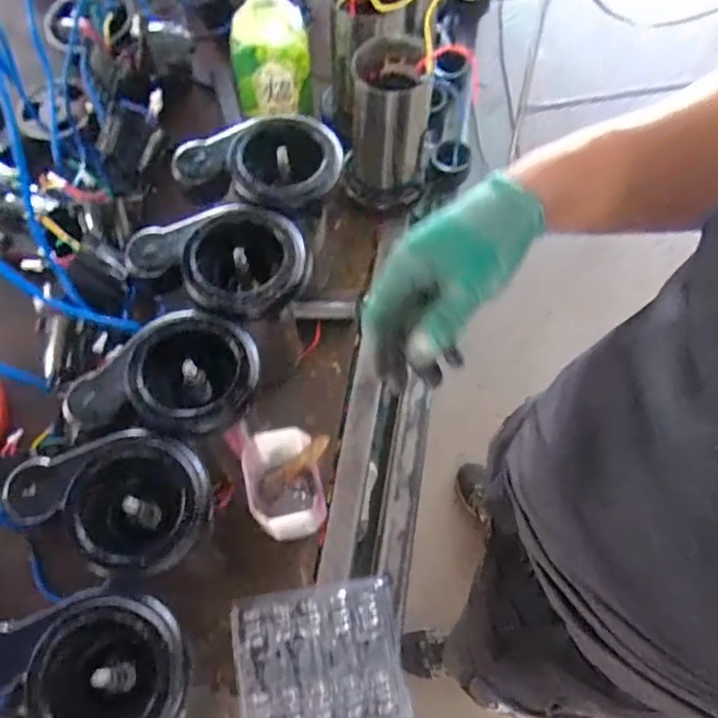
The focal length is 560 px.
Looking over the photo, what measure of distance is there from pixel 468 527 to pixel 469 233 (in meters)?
1.063

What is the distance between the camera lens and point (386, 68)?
71.0 cm

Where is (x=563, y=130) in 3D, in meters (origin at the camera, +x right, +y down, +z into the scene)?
(0.570, -0.619, 1.774)

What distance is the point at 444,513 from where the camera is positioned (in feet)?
4.362

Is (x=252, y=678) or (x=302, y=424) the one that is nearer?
(x=252, y=678)

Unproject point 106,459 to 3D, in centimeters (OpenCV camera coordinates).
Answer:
(-20.9, 8.4, 44.1)

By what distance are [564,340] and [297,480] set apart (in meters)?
0.931

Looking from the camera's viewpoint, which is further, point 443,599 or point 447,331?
point 443,599

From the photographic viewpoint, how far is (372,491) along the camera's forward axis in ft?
2.077

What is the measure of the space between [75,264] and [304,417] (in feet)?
1.006

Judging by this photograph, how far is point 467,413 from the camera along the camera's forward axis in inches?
53.22

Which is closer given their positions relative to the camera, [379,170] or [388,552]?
[388,552]

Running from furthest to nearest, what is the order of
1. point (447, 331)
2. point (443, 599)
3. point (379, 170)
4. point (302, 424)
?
point (443, 599) > point (379, 170) > point (302, 424) > point (447, 331)

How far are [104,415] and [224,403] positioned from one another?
4.19 inches

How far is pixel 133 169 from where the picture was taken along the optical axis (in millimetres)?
782

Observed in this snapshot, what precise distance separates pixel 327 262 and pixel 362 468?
268mm

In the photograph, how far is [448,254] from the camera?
0.401m

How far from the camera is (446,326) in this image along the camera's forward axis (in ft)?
1.298

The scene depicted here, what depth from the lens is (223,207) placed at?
1.885 feet

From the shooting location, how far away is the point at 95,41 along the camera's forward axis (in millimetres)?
852

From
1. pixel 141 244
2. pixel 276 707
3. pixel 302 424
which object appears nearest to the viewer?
pixel 276 707

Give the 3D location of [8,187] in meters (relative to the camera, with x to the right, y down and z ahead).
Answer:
(-0.443, -0.208, 0.725)

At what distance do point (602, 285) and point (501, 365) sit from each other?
0.880ft
